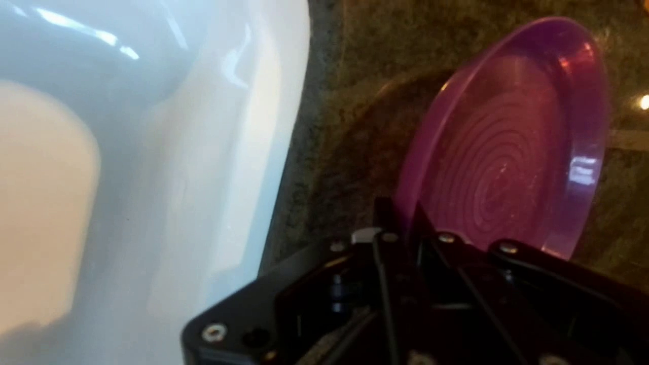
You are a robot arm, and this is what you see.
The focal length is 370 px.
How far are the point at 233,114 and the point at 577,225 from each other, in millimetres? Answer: about 229 millimetres
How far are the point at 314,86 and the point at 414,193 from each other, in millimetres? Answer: about 68 millimetres
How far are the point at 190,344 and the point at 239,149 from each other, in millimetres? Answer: about 107 millimetres
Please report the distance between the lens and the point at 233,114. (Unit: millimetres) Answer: about 167 millimetres
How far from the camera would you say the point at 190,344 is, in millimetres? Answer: about 79 millimetres
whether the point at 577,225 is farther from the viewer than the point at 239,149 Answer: yes
